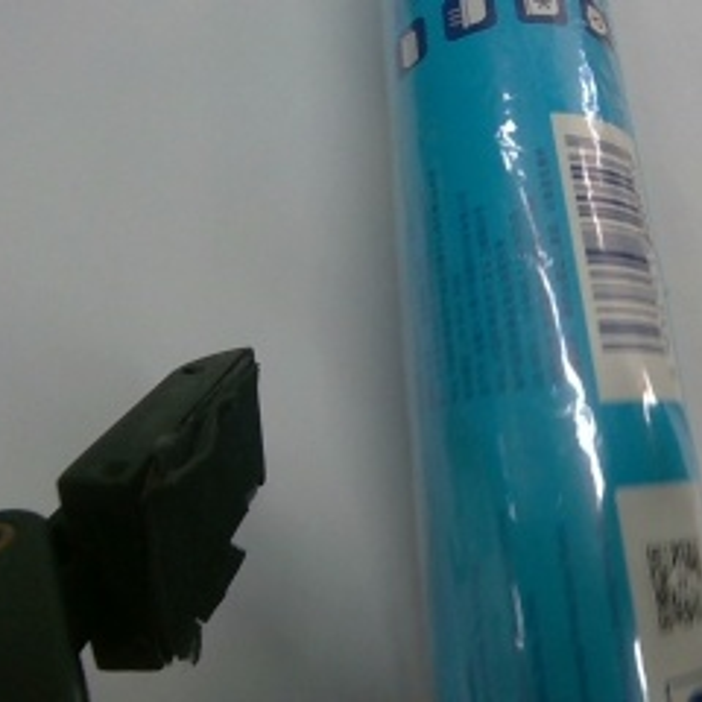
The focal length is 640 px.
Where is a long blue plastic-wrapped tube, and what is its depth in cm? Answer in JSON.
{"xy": [571, 583], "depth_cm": 10.6}
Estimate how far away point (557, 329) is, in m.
0.117
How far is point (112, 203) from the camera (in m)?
0.178
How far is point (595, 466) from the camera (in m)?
0.111
